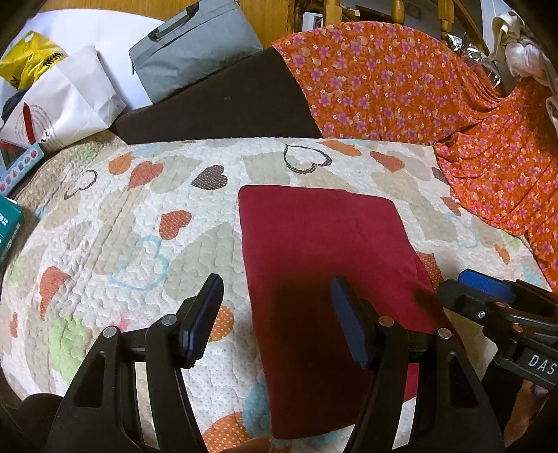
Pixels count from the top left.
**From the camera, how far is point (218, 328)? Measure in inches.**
7.6 in

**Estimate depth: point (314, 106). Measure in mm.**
499 mm

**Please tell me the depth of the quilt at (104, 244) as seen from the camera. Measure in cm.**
26.3 cm

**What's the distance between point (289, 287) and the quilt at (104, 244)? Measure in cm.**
29.9 cm

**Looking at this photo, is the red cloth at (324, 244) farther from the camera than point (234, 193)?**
no

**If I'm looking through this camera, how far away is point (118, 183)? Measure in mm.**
364 mm

